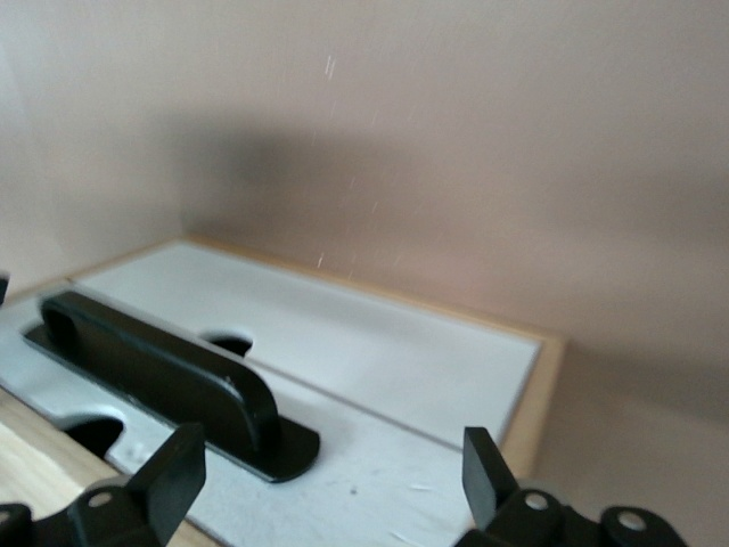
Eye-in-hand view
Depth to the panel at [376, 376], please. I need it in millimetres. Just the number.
216

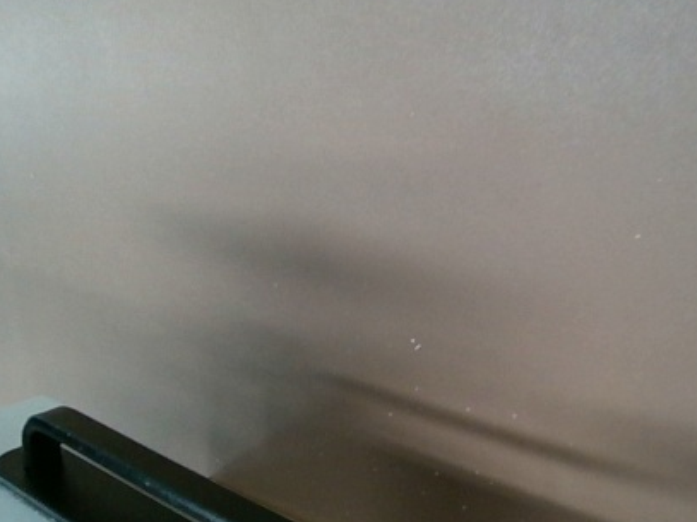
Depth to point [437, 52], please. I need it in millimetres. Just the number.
293

